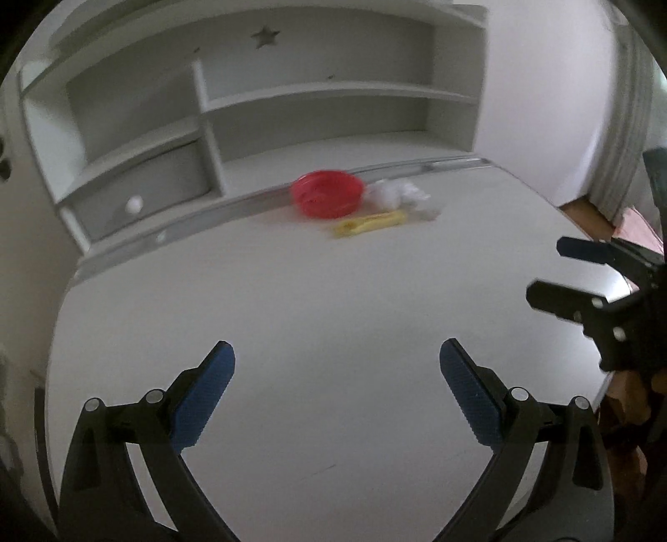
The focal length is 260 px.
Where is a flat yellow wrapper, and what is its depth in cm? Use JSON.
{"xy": [371, 223], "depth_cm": 25.6}
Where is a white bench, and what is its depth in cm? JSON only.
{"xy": [292, 317], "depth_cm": 19.3}
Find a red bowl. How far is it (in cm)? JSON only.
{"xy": [327, 194], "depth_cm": 30.1}
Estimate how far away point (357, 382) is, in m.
0.157
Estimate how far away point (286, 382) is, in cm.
15.7
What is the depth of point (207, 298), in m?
0.205
